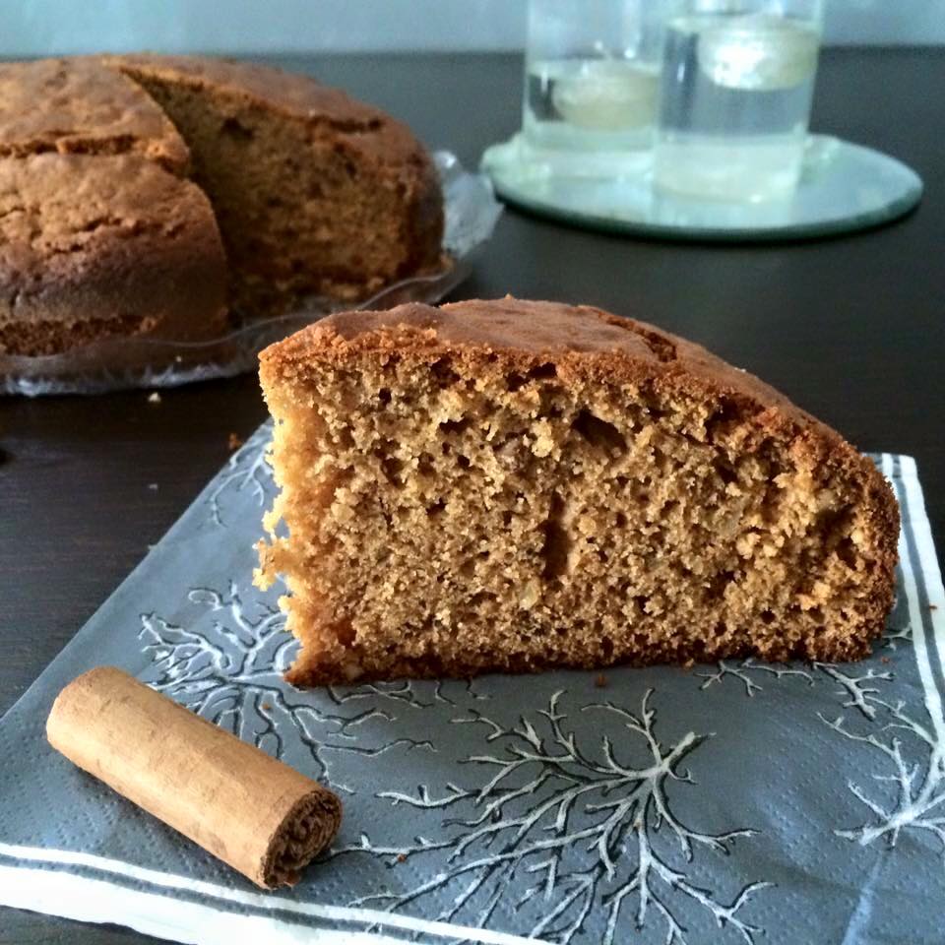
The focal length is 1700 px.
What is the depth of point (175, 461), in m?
0.369
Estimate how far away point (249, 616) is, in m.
0.312
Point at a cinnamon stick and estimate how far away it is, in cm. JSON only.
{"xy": [194, 776], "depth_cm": 26.1}
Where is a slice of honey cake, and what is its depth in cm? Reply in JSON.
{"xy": [557, 500], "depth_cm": 29.6}
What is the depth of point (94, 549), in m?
0.331
